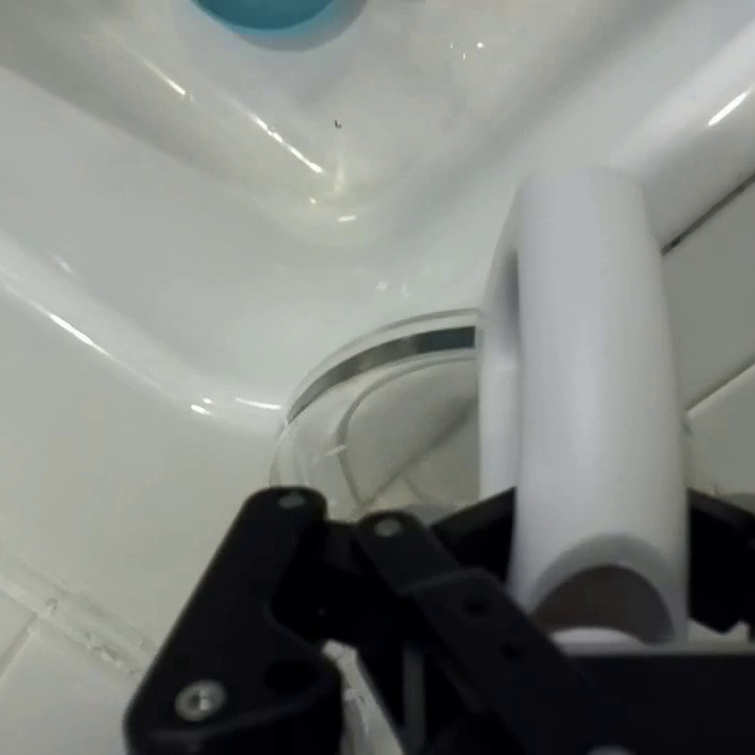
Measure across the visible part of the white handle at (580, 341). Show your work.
True span: about 9.5 cm
Endpoints: (577, 166), (586, 628)
Apparent span = sqrt((586 - 577)^2 + (628 - 166)^2) = 462 px
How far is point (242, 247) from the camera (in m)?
0.396
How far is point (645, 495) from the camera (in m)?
0.131
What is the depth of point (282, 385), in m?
0.310
